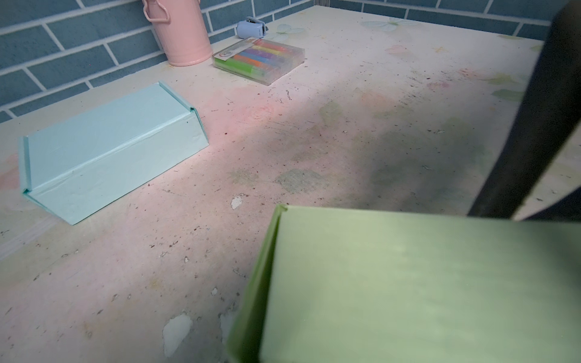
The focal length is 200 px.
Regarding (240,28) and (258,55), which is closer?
(258,55)

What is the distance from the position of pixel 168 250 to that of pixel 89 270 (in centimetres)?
6.4

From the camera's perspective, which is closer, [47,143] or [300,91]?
[47,143]

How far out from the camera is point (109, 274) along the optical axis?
16.2cm

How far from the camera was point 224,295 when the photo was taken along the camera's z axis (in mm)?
145

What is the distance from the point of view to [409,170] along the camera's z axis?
197 mm

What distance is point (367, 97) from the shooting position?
11.00 inches

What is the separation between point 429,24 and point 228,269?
0.589m

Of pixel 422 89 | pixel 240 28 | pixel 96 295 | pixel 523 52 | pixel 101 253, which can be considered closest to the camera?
pixel 96 295

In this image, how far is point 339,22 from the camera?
48.0 cm

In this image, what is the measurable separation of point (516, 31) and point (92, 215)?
0.735 metres

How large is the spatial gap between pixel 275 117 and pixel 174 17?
27.0cm

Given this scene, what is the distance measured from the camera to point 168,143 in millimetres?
215

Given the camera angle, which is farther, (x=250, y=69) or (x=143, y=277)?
(x=250, y=69)

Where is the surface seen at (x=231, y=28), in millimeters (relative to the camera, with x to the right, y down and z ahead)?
(-131, -401, 515)

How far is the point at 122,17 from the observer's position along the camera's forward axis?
382mm

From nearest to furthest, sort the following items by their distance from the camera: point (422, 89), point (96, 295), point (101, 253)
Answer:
point (96, 295) → point (101, 253) → point (422, 89)

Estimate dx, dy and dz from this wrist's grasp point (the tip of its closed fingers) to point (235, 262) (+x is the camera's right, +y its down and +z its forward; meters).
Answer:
(-0.036, -0.004, 0.064)

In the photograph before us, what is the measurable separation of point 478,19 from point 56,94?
0.841 m

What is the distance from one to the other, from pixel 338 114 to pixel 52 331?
1.060 ft

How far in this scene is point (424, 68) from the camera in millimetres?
317

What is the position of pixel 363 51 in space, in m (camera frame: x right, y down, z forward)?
(0.148, -0.250, 0.371)

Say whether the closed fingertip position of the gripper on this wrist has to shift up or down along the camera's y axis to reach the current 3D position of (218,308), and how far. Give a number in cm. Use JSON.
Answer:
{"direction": "down", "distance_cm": 2.0}

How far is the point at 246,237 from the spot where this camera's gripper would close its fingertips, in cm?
8.4

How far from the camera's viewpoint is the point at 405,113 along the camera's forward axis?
0.252 meters

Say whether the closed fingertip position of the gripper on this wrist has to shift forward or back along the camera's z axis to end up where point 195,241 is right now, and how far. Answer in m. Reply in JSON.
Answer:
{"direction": "forward", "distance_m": 0.078}

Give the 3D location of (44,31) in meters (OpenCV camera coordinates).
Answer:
(-0.388, -0.257, 0.334)
